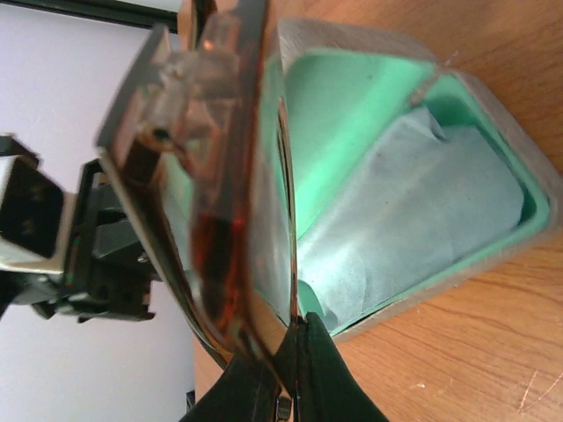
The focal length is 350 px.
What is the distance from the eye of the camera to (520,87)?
0.12 m

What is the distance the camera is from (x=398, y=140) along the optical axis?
0.467ft

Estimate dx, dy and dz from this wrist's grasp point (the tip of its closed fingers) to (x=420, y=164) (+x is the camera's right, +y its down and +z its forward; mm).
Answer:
(55, -51, 42)

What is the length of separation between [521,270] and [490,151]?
4.2 cm

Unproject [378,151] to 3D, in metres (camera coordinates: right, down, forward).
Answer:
(0.042, -0.025, 0.149)

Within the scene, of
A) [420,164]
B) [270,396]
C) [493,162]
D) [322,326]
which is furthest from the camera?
[420,164]

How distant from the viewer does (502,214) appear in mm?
116

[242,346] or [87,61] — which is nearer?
[242,346]

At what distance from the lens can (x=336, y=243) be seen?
179mm

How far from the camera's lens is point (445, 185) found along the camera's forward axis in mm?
131

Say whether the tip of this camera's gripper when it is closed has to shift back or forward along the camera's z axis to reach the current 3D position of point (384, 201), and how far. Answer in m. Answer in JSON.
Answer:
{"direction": "forward", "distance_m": 0.058}

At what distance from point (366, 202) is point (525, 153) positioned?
65mm

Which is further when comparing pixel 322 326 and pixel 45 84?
pixel 45 84

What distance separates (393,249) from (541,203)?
0.06 meters

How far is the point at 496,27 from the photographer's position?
0.397ft

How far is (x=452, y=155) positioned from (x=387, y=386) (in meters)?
0.12

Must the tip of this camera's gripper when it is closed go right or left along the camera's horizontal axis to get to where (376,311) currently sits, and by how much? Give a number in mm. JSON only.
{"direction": "right", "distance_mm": 45}

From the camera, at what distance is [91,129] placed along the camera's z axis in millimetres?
605

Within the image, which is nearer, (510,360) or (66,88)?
(510,360)

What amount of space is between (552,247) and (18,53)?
0.74 metres

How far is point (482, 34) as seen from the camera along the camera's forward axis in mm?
126

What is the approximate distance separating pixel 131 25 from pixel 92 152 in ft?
0.81

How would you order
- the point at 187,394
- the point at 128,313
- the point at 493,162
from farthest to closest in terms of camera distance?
the point at 187,394, the point at 128,313, the point at 493,162

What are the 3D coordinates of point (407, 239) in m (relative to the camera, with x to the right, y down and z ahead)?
(0.054, 0.013, 0.146)

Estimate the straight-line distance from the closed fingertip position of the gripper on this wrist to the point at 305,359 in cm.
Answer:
2.9

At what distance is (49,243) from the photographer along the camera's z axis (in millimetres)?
184

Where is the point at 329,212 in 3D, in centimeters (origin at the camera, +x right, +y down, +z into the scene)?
(2.5, 0.2, 17.7)
